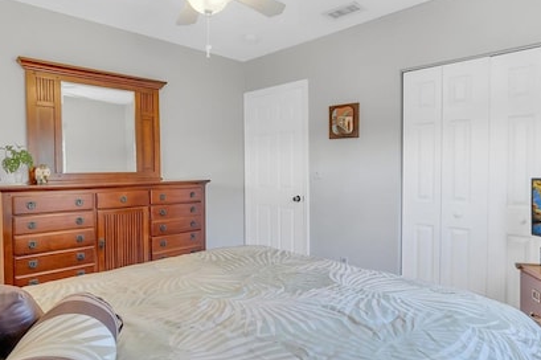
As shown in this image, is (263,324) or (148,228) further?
(148,228)

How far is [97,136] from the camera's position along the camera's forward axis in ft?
10.7

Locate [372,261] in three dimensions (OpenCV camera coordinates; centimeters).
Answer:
(93, 75, 344)

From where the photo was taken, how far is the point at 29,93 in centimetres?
286

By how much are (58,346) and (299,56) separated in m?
3.67

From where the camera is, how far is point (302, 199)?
3976 mm

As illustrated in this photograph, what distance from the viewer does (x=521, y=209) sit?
103 inches

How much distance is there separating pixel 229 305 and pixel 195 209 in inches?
86.7

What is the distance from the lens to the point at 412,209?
125 inches

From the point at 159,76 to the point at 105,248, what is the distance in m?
1.83

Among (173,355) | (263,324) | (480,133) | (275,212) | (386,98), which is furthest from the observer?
(275,212)

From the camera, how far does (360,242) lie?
3511 mm

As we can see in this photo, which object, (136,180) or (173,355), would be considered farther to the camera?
(136,180)

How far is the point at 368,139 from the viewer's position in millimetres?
3438

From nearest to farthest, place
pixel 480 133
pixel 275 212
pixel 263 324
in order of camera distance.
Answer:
pixel 263 324 → pixel 480 133 → pixel 275 212

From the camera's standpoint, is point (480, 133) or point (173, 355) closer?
point (173, 355)

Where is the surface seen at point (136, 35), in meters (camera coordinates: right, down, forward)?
(-1.31, -1.42, 3.52)

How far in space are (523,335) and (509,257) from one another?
67.5 inches

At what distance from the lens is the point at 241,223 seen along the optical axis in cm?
452

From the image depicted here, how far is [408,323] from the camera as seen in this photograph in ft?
3.87

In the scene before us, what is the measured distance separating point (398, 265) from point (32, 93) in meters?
3.38

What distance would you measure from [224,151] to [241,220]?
88 cm

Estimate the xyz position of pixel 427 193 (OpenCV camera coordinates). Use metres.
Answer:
(1.28, 0.11, 3.07)
